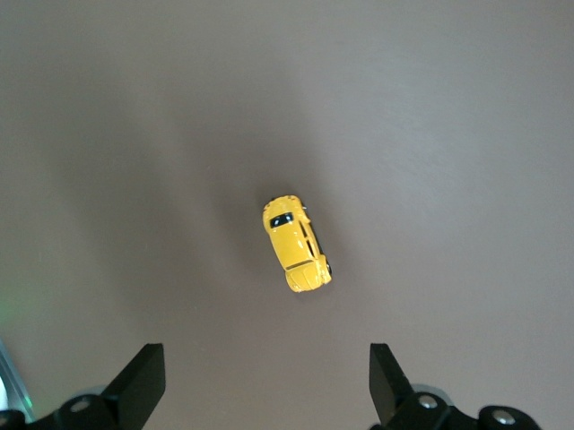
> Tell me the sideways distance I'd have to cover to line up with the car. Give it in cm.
1.7 centimetres to the right
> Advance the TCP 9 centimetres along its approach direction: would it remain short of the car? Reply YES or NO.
YES
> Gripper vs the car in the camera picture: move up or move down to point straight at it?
up
